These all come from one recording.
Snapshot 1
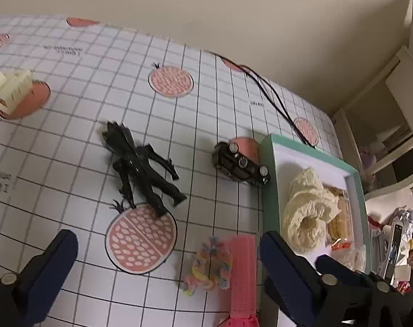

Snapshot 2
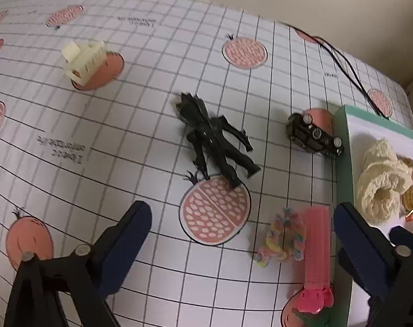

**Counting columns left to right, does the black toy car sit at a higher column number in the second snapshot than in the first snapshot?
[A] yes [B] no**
[A]

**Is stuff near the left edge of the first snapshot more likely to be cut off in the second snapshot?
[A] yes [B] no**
[B]

